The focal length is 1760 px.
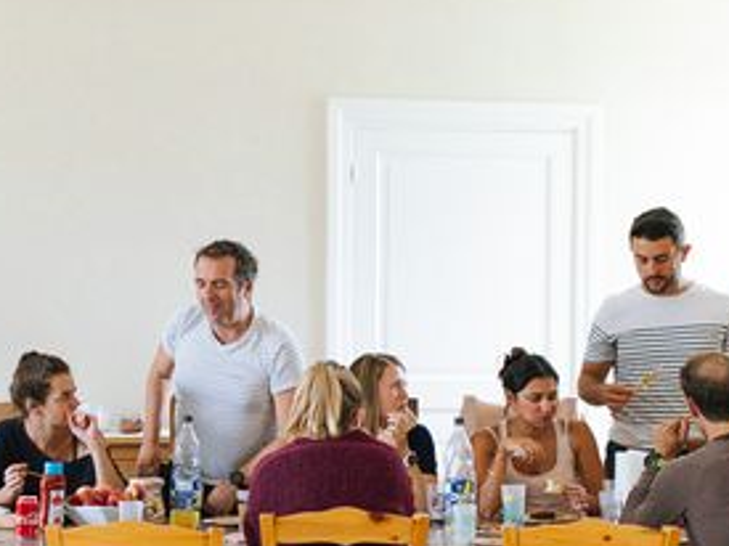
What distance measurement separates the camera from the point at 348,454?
4457 millimetres

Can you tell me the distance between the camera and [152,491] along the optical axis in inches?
197

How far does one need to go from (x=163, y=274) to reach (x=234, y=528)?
101 inches

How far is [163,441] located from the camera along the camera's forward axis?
651cm

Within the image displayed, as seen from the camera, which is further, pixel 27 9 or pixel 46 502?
pixel 27 9

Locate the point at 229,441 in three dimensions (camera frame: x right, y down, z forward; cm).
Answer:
(-44, 55, 569)

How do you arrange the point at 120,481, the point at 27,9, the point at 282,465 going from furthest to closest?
the point at 27,9, the point at 120,481, the point at 282,465

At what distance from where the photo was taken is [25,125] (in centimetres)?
724

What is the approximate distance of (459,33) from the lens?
7.66 m

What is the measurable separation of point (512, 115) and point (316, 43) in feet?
2.96

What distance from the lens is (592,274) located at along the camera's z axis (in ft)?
25.6

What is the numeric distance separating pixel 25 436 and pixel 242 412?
754 mm

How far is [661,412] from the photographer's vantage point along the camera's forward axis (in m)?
6.24

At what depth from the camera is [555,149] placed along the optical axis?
778 centimetres

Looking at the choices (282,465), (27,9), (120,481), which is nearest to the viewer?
(282,465)

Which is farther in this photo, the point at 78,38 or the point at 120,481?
the point at 78,38

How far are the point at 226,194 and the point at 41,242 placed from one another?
0.81 meters

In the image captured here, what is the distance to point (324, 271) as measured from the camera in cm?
752

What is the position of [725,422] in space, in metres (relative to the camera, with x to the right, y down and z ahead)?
(0.93, 0.39, 4.66)

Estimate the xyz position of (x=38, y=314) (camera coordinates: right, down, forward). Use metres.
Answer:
(-1.36, 0.17, 7.26)

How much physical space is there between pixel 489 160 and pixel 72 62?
1.84 metres

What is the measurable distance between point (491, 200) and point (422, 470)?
1.97 meters
